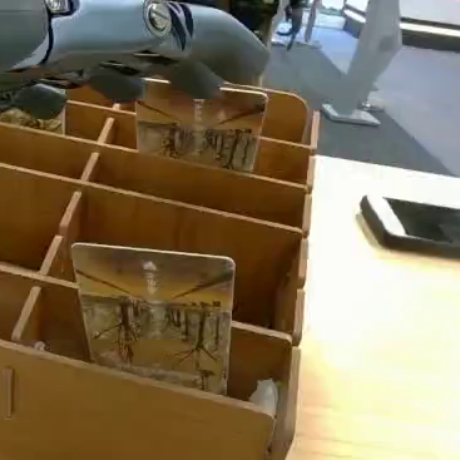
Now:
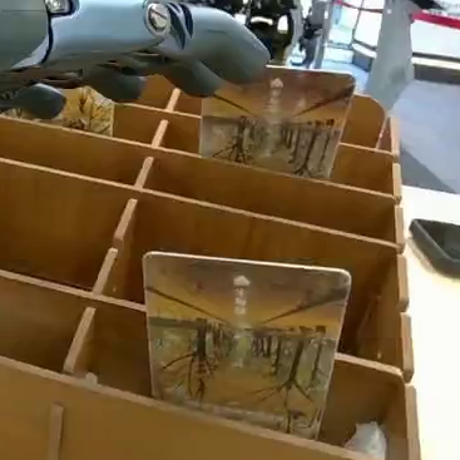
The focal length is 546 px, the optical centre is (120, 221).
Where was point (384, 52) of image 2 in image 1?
[373, 19]
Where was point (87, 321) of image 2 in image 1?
[33, 298]
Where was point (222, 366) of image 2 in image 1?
[144, 335]
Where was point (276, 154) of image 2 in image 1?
[203, 153]
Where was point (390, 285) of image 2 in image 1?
[295, 264]
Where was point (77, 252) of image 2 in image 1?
[29, 238]
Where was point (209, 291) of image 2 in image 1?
[127, 273]
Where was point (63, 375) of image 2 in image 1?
[13, 343]
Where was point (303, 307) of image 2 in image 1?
[201, 286]
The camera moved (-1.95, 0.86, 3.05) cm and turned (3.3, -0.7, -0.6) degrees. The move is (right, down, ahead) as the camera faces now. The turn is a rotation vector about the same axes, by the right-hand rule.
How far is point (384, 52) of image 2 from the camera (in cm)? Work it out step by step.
In image 1: (373, 19)
Lens distortion: small
Without the rotation = (373, 19) rotated by (-3.3, 0.7, 0.6) degrees = (378, 56)
Disparity in x = 378 - 384 = -6 px, too small to triangulate
Depth by eye ≈ 318.4 cm
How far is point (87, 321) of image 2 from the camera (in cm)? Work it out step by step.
In image 1: (33, 298)
Lens distortion: small
Without the rotation = (33, 298) rotated by (-3.3, 0.7, 0.6) degrees = (38, 329)
Disparity in x = 38 - 87 = -49 px
Pixels from centre = 38 - 120 = -82 px
Depth = (focal length * move right - pixels from centre * move ahead) / disparity = (546 * (-1.95) - (-82) * 3.05) / (-49) = (-1064.7 - (-250.1)) / (-49) = -814.6 / (-49) = 16.6 cm
